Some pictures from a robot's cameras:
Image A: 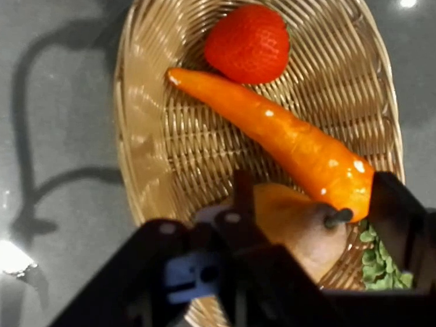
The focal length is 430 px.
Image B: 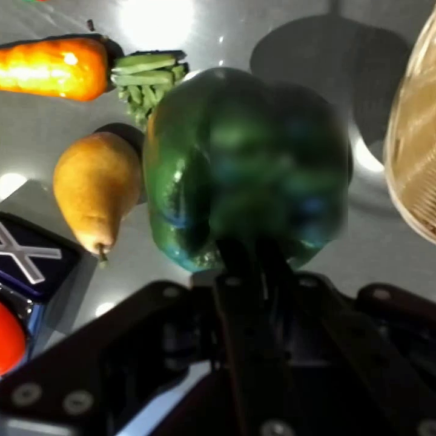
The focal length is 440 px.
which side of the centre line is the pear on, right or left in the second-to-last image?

right

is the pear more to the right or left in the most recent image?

left

